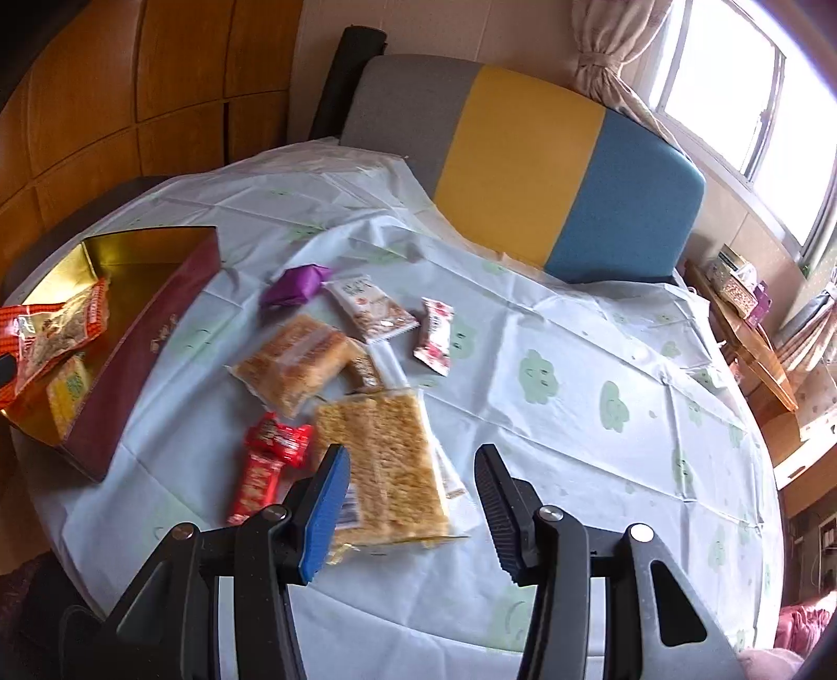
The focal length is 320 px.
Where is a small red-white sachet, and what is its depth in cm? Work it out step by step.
Location: (437, 335)
Edges: (419, 334), (450, 339)
Span in the image = √((450 - 419)² + (339 - 334)²) = 31 px
Physical span ≈ 2.8 cm
Distance from the camera = focal length · physical span / span in the image = 320 · 2.8 / 31 = 28.9 cm
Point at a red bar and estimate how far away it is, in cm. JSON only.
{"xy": [266, 461], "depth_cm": 17.7}
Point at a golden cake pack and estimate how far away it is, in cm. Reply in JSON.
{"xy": [293, 360], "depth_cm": 21.7}
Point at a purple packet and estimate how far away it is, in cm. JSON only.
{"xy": [295, 285], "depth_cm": 27.5}
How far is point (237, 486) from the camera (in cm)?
17.6
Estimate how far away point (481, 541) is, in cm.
18.9
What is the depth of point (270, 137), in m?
1.07
